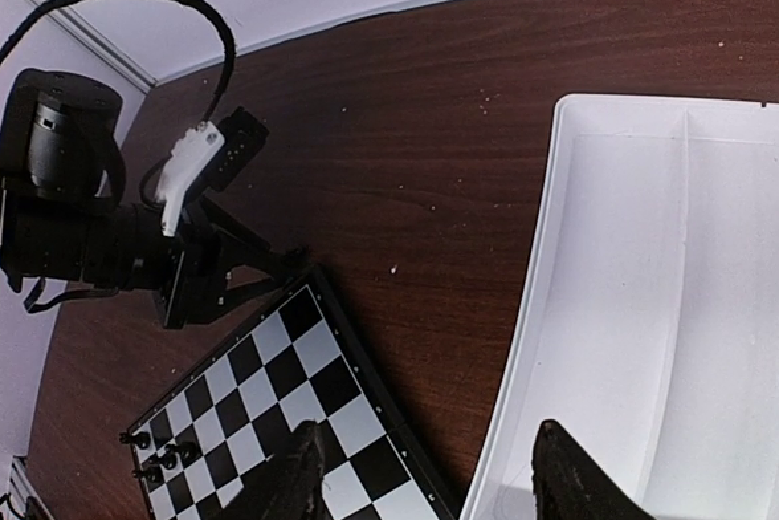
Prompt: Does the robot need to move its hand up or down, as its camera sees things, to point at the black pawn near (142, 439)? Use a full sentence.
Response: Pointing the TCP at the black pawn near (142, 439) means moving it in the image down.

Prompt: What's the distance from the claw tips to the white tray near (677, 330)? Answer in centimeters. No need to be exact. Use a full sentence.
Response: From the fingertips, the distance to the white tray comes to 19 cm.

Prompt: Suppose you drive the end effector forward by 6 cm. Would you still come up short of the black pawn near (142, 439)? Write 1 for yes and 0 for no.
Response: 1

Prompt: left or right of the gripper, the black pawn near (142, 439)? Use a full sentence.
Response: Horizontally, the black pawn near (142, 439) is offset from the gripper to the left.

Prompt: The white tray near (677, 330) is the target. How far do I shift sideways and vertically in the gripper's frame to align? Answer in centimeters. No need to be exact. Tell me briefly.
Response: Move the gripper 14 cm right and 7 cm down.

